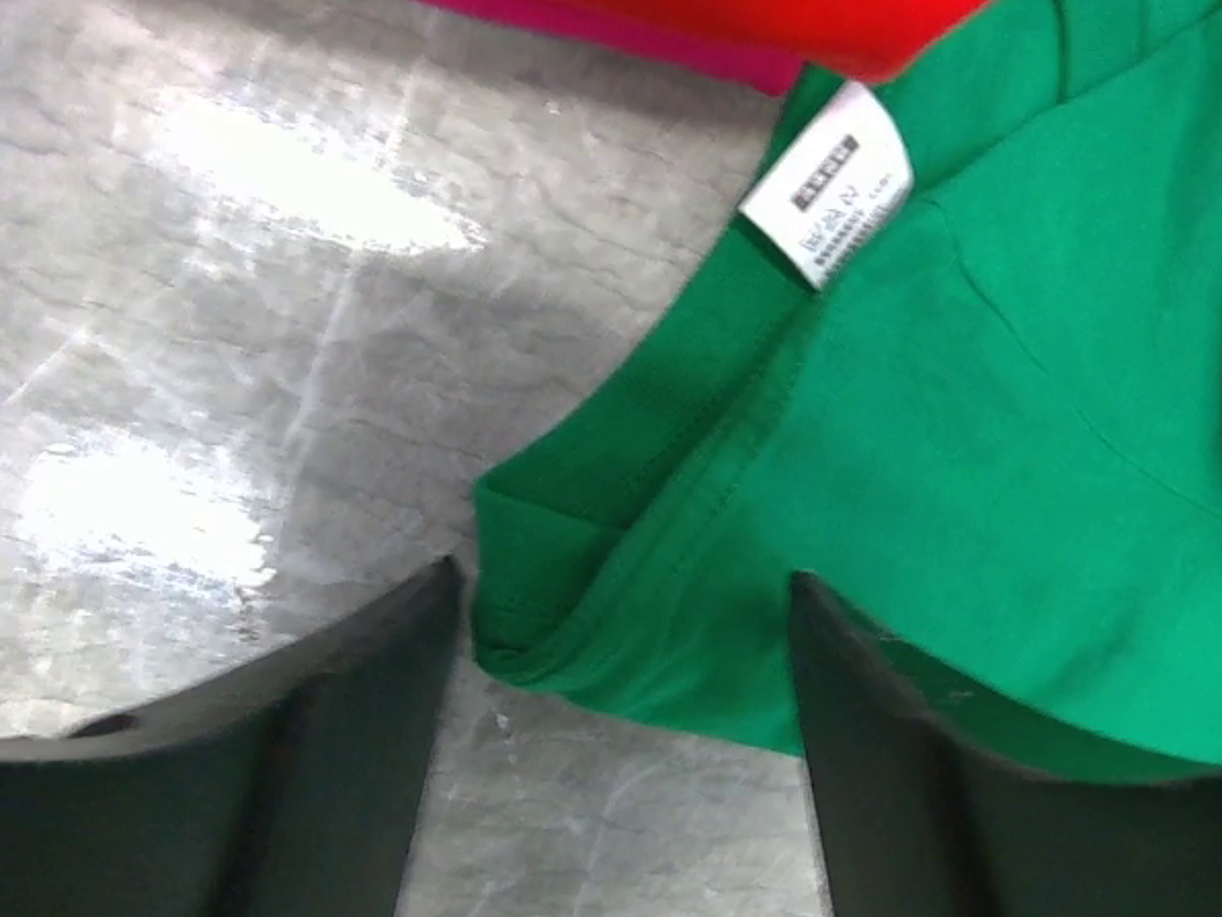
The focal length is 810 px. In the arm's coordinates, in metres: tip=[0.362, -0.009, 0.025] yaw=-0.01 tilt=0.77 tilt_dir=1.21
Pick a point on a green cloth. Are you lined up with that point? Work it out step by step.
Green cloth: at (1028, 431)
Going straight down, the gripper lands at: (621, 584)
Offset right in the image ≈ 0.097 m
Offset up in the image ≈ 0.025 m
Image right, in the arm's axes = (cos(yaw), sin(yaw)) = (cos(-0.01), sin(-0.01)) = (1.000, -0.010)
Image up, in the arm's axes = (-sin(yaw), cos(yaw)) = (0.010, 1.000)
Move = offset right × image right + offset up × image up = 0.097 × (1.000, -0.010) + 0.025 × (0.010, 1.000) = (0.097, 0.024) m
Target = tip + move = (0.362, -0.009) + (0.097, 0.024) = (0.459, 0.015) m
Length of the move = √(0.097² + 0.024²) = 0.100 m
Lined up (within 0.02 m)? 0.100 ≥ 0.02, so no
